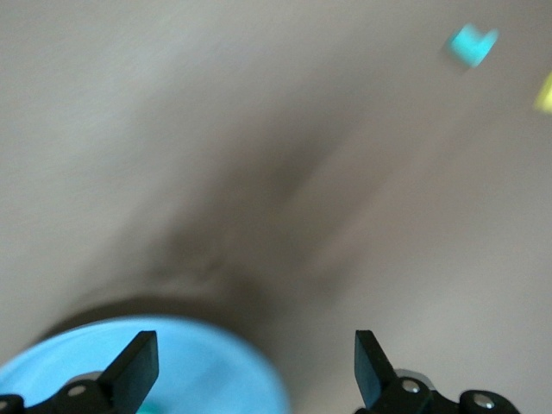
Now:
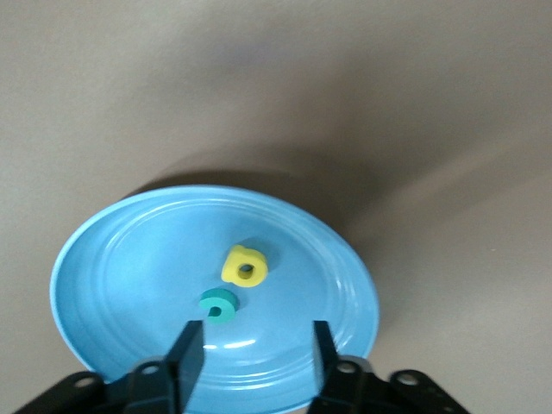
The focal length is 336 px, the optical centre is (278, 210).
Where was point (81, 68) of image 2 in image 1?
out of view
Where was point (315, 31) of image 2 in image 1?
[156, 187]
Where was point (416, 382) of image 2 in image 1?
on the gripper
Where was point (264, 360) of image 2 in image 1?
out of view
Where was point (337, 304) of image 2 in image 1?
[250, 386]
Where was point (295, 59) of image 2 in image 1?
[148, 209]
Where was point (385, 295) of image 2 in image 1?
[292, 364]
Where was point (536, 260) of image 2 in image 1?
[400, 299]
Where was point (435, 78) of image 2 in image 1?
[259, 195]
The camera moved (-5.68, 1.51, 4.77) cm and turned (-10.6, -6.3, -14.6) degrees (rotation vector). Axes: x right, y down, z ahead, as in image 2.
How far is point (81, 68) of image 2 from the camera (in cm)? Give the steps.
Same point in image 1: out of view, so can't triangulate
Estimated depth ≈ 15.6 cm
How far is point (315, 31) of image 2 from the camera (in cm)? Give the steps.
Same point in image 1: (156, 187)
Lens distortion: small
With the camera's turn undone = (156, 187) rotated by (10.6, 6.3, 14.6) degrees = (210, 99)
Shift in x = 210 - 315 = -105 px
Pixels from centre = 210 - 278 = -68 px
Depth = (focal length · move right - pixels from centre · move ahead) / shift = (336 · (-5.68) - (-68) · 4.77) / (-105) = (-1908.48 - (-324.36)) / (-105) = -1584.12 / (-105) = 15.1 cm
